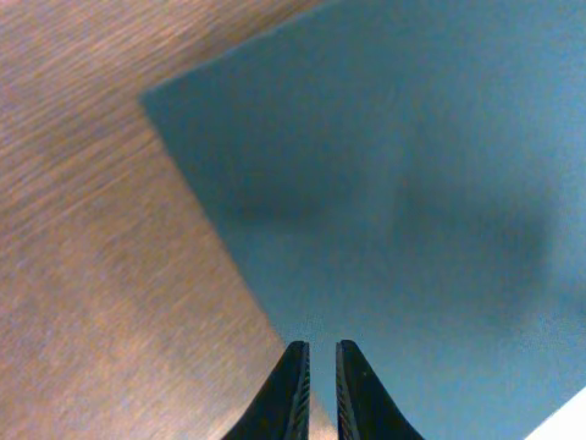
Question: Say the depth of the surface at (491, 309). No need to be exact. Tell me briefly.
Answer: Roughly 0.14m from the viewpoint.

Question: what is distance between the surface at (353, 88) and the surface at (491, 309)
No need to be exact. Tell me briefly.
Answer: Roughly 0.10m.

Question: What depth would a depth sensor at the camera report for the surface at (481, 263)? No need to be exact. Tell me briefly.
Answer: 0.14m from the camera.

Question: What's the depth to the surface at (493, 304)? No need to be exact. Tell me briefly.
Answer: About 0.14m from the camera.

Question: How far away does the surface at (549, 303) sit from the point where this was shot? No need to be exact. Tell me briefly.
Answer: Its depth is about 0.15m.

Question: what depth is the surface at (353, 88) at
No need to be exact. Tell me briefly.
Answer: It's roughly 0.14m from the lens.

